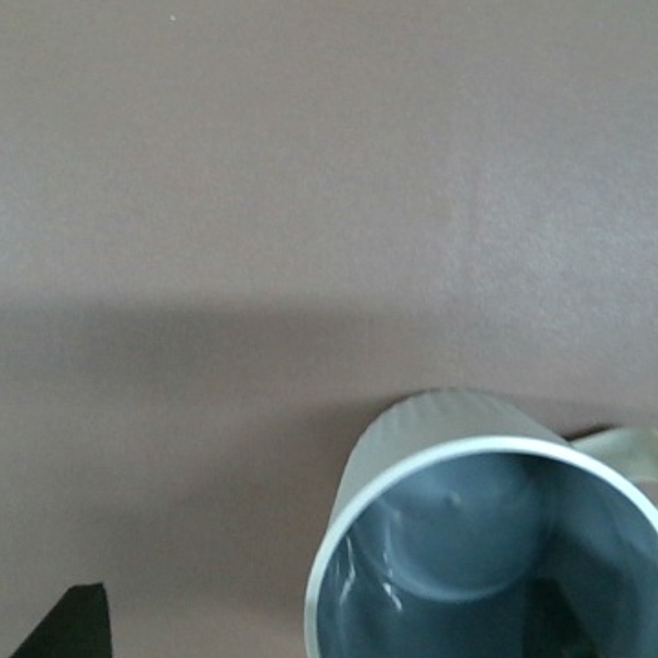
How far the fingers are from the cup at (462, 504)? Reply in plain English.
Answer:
Straight-line range from the fingertips to the cup at (462, 504): 7.7 cm.
